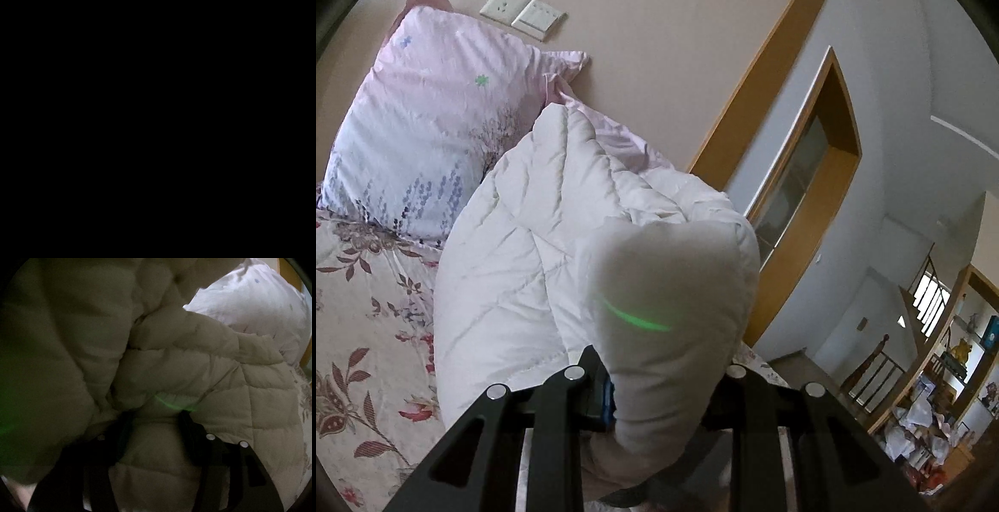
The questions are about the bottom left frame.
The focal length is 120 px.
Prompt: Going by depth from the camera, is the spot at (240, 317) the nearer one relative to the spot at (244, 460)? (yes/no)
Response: no

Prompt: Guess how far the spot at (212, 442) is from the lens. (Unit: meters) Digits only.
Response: 0.071

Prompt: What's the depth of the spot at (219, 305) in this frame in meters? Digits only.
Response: 0.217

